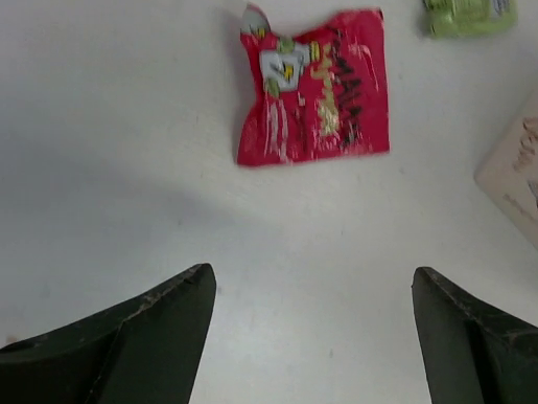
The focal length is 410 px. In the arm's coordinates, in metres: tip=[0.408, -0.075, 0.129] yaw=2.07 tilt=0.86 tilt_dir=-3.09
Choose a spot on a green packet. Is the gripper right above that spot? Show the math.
Green packet: pixel (467, 4)
Going straight down, the gripper lands at: (235, 234)
Offset right in the picture ≈ 0.144 m
Offset up in the picture ≈ 0.145 m
Picture right, in the arm's axes = (cos(yaw), sin(yaw)) = (cos(2.07), sin(2.07)) = (-0.479, 0.878)
Picture up, in the arm's axes = (-sin(yaw), cos(yaw)) = (-0.878, -0.479)
Move = offset right · picture right + offset up · picture up = 0.144 · (-0.479, 0.878) + 0.145 · (-0.878, -0.479) = (-0.196, 0.057) m
Target = tip + move = (0.408, -0.075) + (-0.196, 0.057) = (0.212, -0.018) m
Length of the move = √((-0.196)² + 0.057²) = 0.204 m
Lined up (within 0.02 m)? 0.204 ≥ 0.02, so no
